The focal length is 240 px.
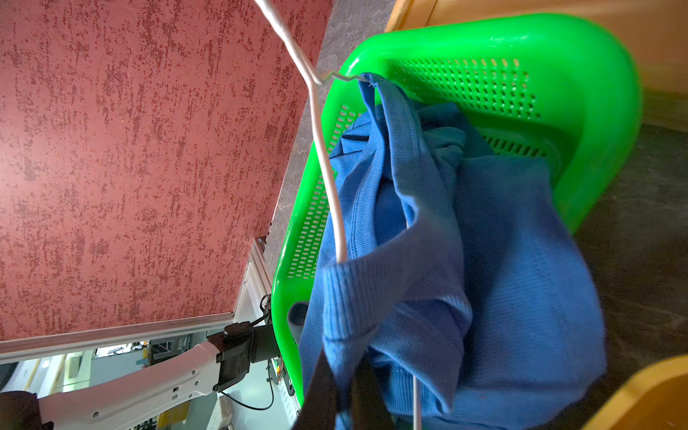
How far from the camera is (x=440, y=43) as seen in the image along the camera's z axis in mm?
189

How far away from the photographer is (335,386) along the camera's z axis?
0.230 feet

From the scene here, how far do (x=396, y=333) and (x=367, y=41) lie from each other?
265mm

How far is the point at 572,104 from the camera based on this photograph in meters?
0.145

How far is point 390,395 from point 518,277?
0.312 ft

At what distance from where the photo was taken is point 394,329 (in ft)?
0.323

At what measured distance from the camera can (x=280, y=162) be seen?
0.690m

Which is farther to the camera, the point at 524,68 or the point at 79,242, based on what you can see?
the point at 79,242

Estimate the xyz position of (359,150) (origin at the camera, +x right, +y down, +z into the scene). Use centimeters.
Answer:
(2.4, -6.7, 28.9)

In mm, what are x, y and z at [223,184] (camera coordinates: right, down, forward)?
(-306, -65, 637)

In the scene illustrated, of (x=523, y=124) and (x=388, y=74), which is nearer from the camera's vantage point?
(x=523, y=124)

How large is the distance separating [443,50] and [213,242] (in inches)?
27.62

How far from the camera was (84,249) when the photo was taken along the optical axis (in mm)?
545

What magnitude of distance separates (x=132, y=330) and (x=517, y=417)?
0.892m

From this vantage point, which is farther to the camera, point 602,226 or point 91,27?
point 91,27

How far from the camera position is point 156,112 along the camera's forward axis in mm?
504

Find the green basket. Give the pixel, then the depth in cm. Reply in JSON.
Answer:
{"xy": [595, 74], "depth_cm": 11.5}

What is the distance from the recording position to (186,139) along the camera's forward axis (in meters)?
0.551
